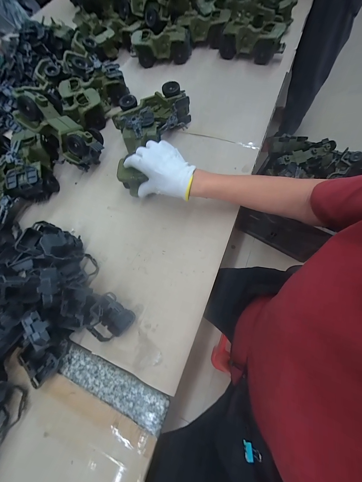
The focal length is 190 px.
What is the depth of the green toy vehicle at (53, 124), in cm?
44.0
